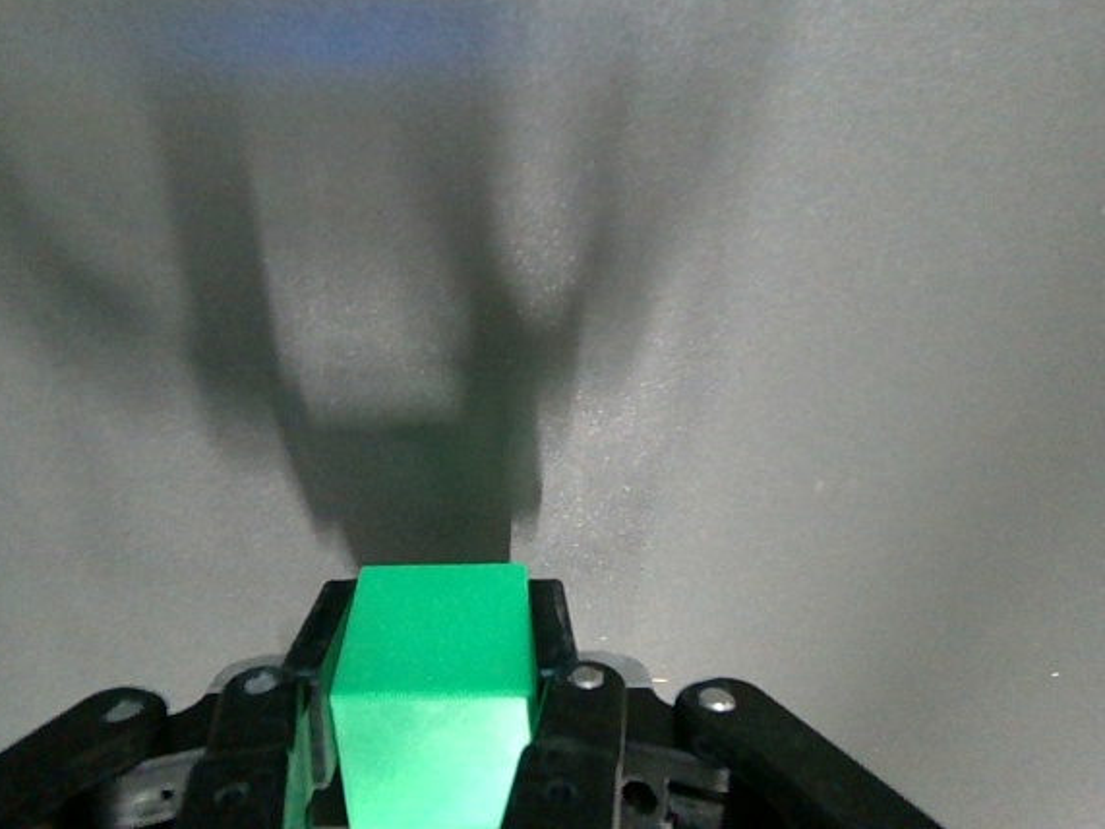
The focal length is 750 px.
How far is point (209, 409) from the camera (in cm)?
15.0
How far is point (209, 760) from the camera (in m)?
0.092
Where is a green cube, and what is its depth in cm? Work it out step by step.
Position in the image: (436, 678)
Opposite edges: (331, 696), (535, 696)
Apparent size = 535 − 331 = 204 px
Actual size ≈ 3.3 cm
Distance from the camera = focal length × actual size / apparent size = 750 × 3.3 / 204 = 12.1 cm
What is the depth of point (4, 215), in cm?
12.7
